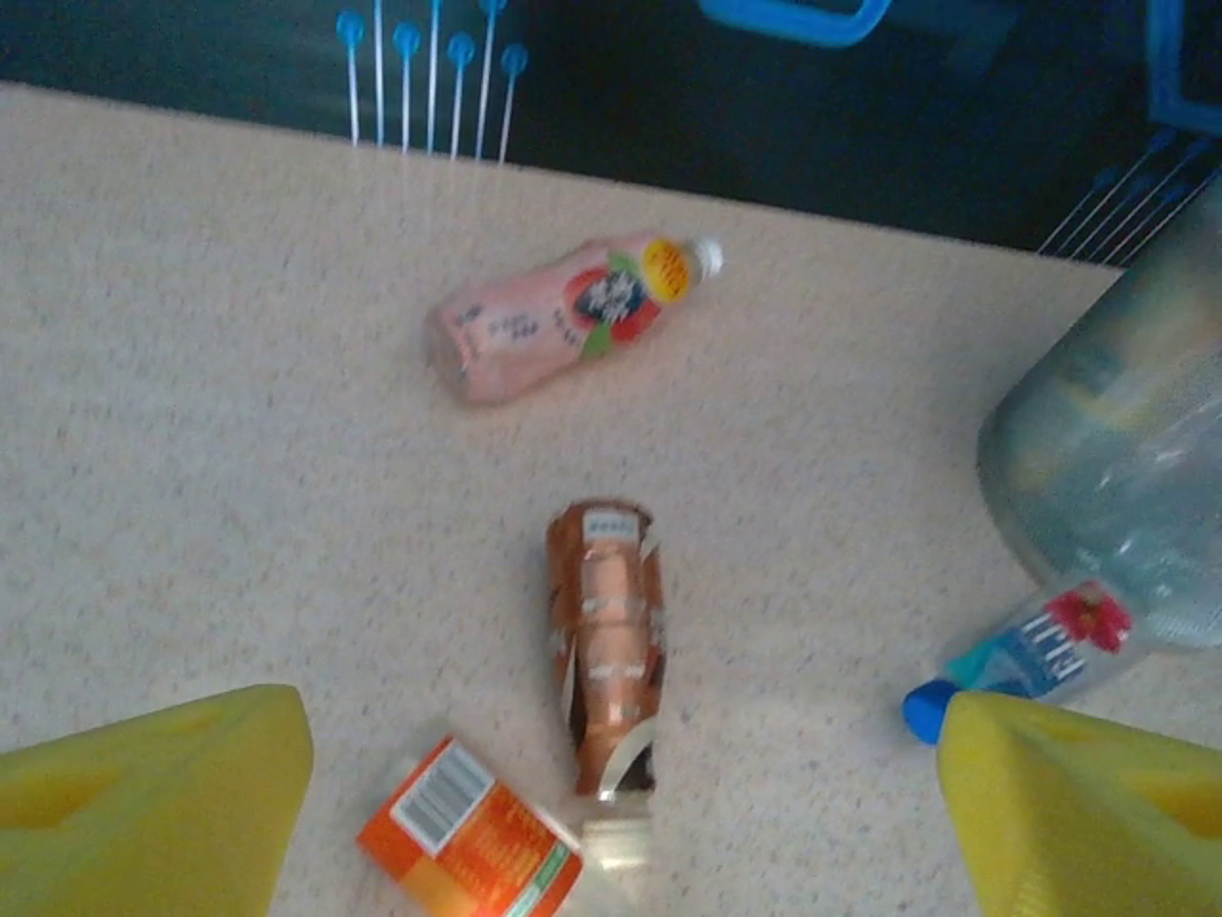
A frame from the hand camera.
To place the blue-capped bottle at (1032,646) at the brown bottle at (608,640), which direction across the image would it travel, left or right?
Left.
Would a finger opening of 2 cm be too small for the brown bottle at (608,640)? Return a boolean.
True
